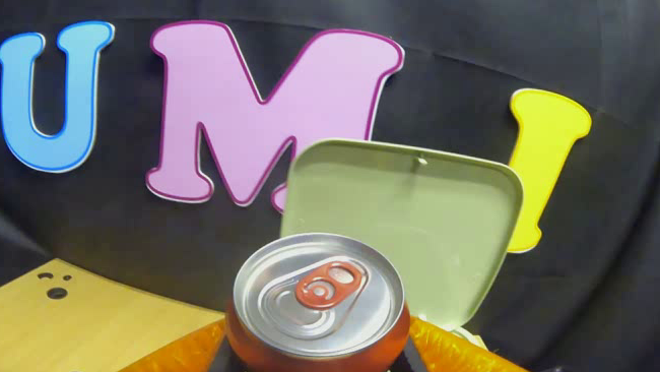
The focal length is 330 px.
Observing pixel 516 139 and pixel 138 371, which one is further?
pixel 516 139

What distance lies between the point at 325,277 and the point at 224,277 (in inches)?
20.71

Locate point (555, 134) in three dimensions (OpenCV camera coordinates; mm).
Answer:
(338, -84, 394)

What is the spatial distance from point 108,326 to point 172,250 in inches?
10.41

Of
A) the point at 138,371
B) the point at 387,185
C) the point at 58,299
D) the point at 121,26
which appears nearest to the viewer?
the point at 138,371

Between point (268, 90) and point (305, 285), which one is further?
point (268, 90)

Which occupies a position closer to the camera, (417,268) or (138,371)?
(138,371)

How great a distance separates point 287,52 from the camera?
385 mm

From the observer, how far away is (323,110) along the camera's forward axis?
409mm

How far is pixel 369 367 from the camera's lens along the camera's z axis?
8.7 cm

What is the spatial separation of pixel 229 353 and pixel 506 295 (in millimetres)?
598

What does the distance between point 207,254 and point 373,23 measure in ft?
1.605

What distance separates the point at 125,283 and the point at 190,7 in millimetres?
690

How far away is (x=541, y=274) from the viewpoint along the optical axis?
1.647ft

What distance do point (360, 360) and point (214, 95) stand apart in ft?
1.358

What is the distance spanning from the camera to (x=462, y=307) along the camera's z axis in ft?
0.866

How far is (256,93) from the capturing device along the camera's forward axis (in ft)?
1.325

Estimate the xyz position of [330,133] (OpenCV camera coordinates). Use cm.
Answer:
(0.1, -7.7, 42.1)

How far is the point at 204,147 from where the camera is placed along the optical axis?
43.8 centimetres

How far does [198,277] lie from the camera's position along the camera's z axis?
1.879ft

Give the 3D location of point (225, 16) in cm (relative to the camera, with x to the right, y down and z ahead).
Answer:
(-13.8, -26.0, 36.9)

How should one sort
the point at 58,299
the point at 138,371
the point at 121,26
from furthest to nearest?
the point at 58,299 > the point at 121,26 > the point at 138,371

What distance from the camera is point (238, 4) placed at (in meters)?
0.363
